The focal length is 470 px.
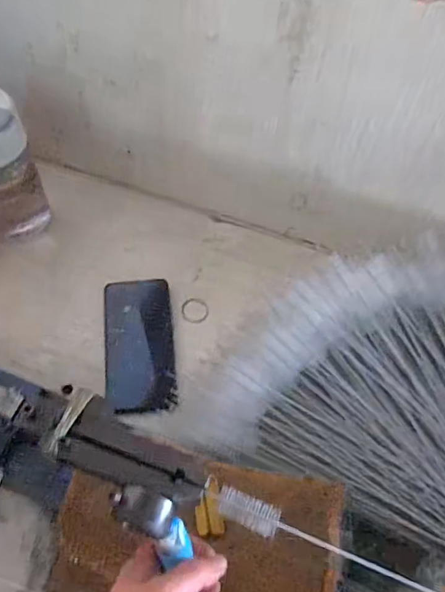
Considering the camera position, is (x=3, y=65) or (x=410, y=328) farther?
(x=3, y=65)

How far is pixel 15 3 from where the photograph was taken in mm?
530

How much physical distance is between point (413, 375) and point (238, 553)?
9.10 inches

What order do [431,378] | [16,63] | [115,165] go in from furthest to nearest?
1. [115,165]
2. [16,63]
3. [431,378]

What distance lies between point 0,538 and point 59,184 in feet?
1.425

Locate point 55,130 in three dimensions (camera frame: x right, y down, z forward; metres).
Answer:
(-0.207, -0.196, 0.597)

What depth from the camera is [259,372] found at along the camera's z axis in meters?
0.427

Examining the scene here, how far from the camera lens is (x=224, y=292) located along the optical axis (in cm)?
56.5

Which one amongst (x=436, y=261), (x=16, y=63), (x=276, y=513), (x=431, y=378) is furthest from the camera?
(x=16, y=63)

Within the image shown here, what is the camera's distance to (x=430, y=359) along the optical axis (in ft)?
1.519

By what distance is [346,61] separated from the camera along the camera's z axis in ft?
1.518

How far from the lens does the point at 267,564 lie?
35.7 centimetres

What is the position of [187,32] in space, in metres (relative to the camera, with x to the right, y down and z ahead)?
(-0.039, -0.245, 0.503)

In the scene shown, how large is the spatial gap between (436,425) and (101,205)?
1.549 feet

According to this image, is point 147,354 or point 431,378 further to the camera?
point 147,354

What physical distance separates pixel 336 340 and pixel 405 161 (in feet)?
0.612

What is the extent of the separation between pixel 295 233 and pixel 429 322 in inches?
7.75

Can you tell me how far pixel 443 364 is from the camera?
46.7cm

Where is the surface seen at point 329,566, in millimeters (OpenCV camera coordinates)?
(86, 218, 351)

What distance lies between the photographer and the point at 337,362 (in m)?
0.441

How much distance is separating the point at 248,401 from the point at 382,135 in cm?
28.1

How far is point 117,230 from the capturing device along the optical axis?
2.086 feet

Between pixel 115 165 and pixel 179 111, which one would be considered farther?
pixel 115 165
